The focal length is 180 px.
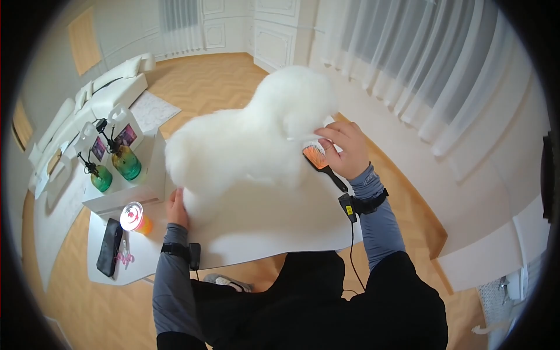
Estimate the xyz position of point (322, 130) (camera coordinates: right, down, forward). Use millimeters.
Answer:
(76, -88, 327)

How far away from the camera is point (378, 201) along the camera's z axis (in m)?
0.35

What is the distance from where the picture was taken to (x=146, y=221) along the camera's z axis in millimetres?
422

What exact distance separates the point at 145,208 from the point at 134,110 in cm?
300.7

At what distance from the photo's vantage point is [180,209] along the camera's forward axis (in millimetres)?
417

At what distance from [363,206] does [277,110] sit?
27.1 cm

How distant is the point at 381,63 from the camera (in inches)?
46.73

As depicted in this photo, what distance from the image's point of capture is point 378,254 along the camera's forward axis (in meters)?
0.35

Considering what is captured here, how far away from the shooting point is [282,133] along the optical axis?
1.171ft

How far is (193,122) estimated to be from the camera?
332mm

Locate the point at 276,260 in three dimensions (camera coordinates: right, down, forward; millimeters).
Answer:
(-40, 575, 1159)

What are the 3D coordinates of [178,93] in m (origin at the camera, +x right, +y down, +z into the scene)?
(-1.656, -1.337, 2.281)

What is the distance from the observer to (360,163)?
0.34 m

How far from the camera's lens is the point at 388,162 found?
1.59m

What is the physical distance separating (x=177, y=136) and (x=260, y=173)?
21.7cm

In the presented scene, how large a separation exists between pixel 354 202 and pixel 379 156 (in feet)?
5.02

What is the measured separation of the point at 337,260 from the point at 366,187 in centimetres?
37.7

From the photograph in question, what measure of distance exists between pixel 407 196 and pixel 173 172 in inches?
72.34
